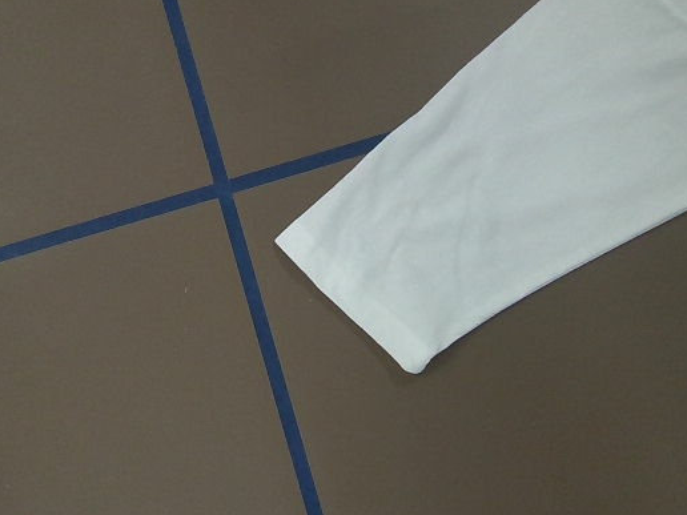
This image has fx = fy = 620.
The point at (553,413) lies at roughly 0.401 meters from the camera.
The point at (412,264) lies at roughly 0.409 meters from the camera.
In the real scene, the point at (127,7) and the point at (553,413) are separated by 0.395 meters, point to point.
Measured from the camera, the point at (274,498) is 0.395 meters away.
The distance between the camera and the point at (127,7) comes out to 0.426 meters.
The depth of the point at (614,490) is 0.396 meters.
